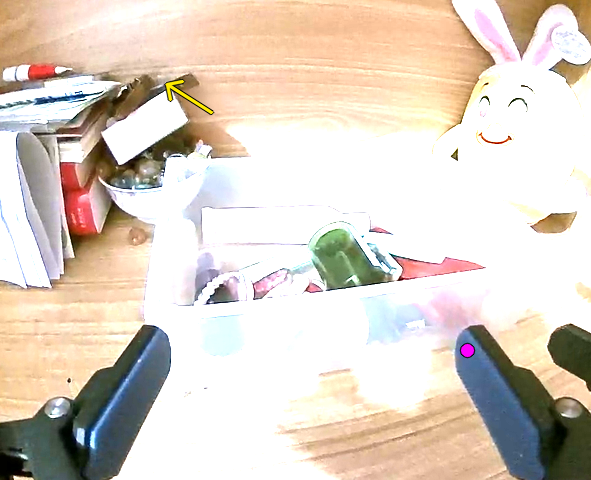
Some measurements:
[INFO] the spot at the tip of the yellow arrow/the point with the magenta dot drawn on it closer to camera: the point with the magenta dot drawn on it
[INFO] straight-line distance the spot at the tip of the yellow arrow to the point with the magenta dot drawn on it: 12 inches
